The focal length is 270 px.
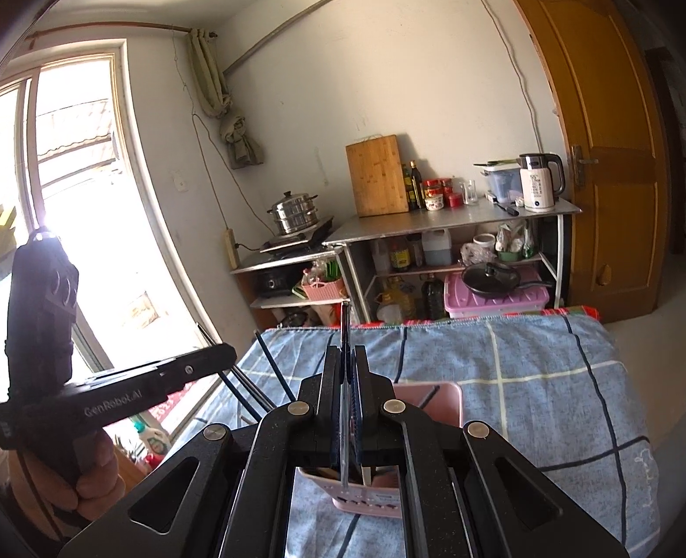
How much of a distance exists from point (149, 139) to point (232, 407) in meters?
1.404

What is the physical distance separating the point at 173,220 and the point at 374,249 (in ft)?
3.718

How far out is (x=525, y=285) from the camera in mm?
1005

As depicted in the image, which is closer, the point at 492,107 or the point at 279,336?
the point at 279,336

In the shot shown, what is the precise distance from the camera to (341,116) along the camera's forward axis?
1.386 meters

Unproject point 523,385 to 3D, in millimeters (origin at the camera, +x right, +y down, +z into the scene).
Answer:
(269, 155, 310)

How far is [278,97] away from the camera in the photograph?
1.416 metres

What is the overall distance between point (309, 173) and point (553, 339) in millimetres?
1583

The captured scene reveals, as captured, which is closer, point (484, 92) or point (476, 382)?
point (476, 382)

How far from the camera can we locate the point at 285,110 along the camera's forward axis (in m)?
1.452

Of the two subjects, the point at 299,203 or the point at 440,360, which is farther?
the point at 299,203

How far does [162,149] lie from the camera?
1092 millimetres

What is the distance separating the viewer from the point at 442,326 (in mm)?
501

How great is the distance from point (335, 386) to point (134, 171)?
1.561 m

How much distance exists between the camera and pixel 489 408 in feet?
0.995

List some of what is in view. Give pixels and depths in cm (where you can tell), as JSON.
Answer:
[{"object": "pink utensil holder", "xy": [436, 397], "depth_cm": 22.6}, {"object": "bright window", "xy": [72, 203]}, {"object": "slim metal chopstick", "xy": [344, 319]}]

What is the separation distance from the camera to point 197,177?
4.308ft

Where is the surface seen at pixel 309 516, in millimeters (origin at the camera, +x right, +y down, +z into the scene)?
(-41, 288, 231)
